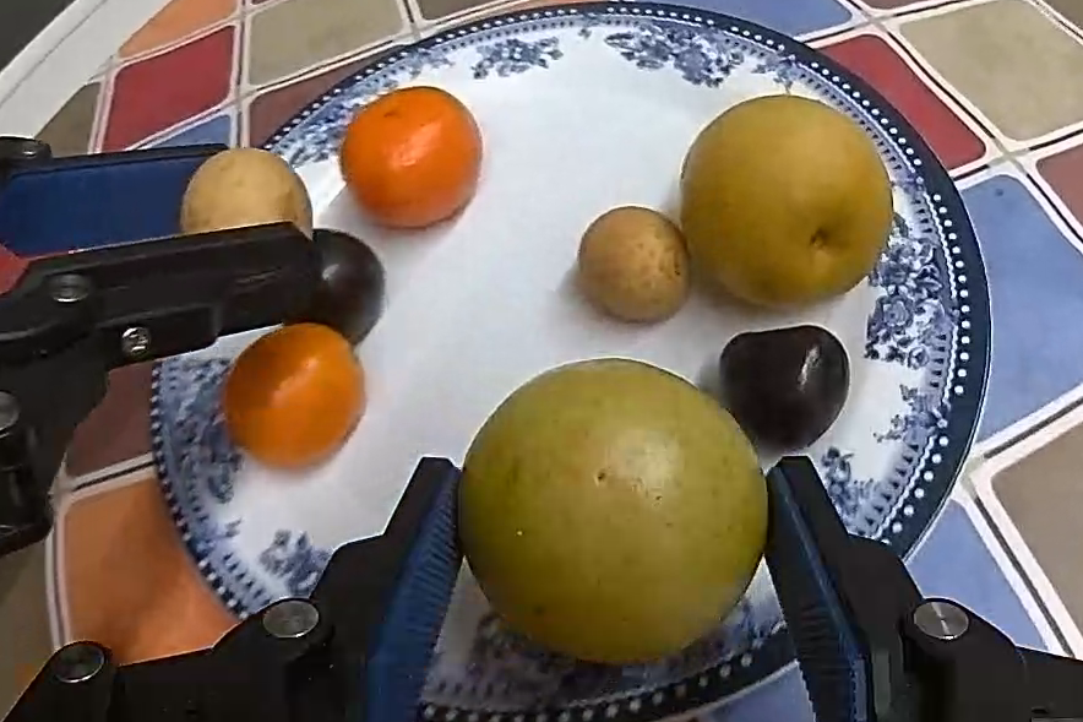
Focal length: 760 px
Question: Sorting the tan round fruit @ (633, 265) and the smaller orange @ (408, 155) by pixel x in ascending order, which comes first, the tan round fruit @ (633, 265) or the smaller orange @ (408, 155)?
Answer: The smaller orange

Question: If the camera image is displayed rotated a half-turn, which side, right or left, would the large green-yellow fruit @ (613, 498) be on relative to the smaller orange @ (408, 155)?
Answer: Left

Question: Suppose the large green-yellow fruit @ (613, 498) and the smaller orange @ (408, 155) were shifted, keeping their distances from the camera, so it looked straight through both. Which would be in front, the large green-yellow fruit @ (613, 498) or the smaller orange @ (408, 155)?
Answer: The large green-yellow fruit

